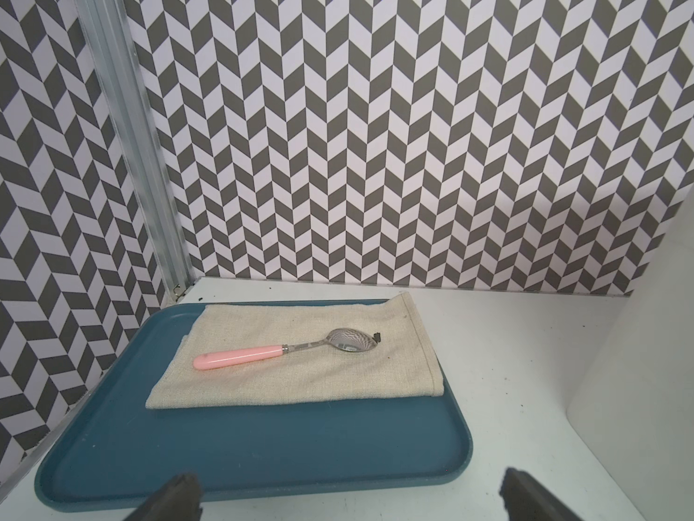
How far is the blue tray at (345, 445) from my fingertips?
Answer:
Looks like 6.5 inches.
